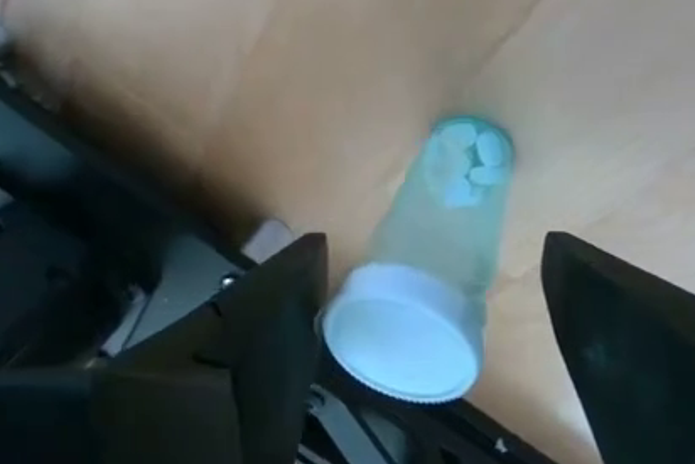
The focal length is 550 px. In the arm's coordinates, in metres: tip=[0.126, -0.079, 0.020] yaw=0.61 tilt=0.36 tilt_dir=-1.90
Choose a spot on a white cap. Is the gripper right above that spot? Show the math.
White cap: pixel (402, 323)
Going straight down, the gripper lands at: (433, 263)
Offset right in the image ≈ 0.000 m
Offset up in the image ≈ 0.006 m (as if seen from straight overhead; perspective puts the point's pixel below the landing spot)
Image right, in the arm's axes = (cos(yaw), sin(yaw)) = (cos(0.61), sin(0.61)) = (0.820, 0.573)
Image up, in the arm's axes = (-sin(yaw), cos(yaw)) = (-0.573, 0.820)
Move = offset right × image right + offset up × image up = 0.000 × (0.820, 0.573) + 0.006 × (-0.573, 0.820) = (-0.003, 0.005) m
New position = tip + move = (0.126, -0.079) + (-0.003, 0.005) = (0.123, -0.074) m
Length of the move = √((-0.003)² + 0.005²) = 0.006 m
Lined up (within 0.02 m)? 0.006 < 0.02, so yes
